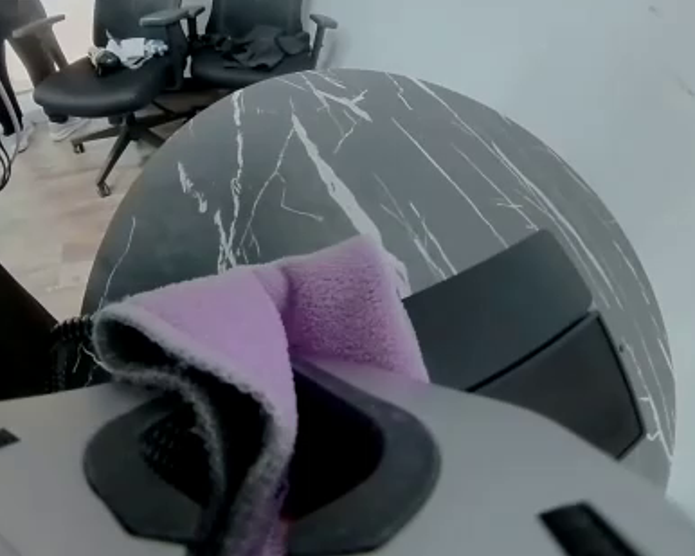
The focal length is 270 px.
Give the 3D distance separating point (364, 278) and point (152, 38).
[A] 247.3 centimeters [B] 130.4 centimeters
B
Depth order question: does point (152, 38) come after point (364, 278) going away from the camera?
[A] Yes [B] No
A
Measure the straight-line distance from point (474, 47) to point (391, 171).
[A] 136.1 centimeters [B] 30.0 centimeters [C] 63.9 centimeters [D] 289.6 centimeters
C
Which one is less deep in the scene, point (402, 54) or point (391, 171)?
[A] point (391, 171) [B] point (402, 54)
A
